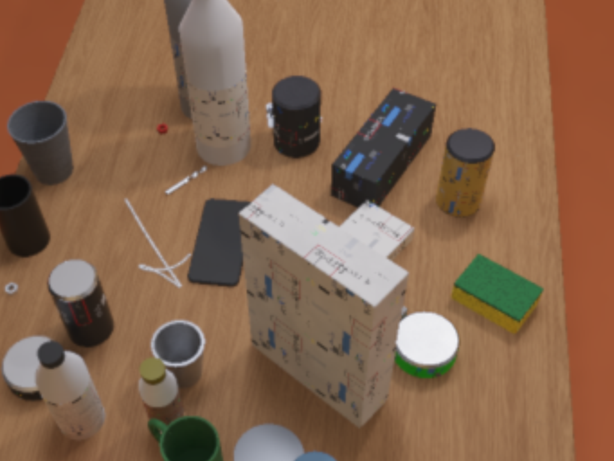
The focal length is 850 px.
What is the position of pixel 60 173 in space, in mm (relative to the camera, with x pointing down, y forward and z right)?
(-89, 1314, -385)

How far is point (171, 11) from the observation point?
125.6 cm

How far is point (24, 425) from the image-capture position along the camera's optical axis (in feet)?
3.505

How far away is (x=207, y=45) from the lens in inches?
46.07

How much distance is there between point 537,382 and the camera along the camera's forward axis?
1115mm

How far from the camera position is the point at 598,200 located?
212.7cm

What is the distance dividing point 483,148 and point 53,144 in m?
0.618

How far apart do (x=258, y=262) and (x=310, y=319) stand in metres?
0.088

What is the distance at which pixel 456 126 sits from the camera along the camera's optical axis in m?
1.401

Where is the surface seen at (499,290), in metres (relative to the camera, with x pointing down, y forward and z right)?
(0.081, 1.159, 0.254)

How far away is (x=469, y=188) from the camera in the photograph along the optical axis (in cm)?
123.1

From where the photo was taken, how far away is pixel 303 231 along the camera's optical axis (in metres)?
0.914

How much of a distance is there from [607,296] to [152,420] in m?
1.280

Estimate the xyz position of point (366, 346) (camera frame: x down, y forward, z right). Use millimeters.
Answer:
(125, 920, 63)

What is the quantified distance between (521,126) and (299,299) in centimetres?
60.6

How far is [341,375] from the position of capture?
101.0 centimetres
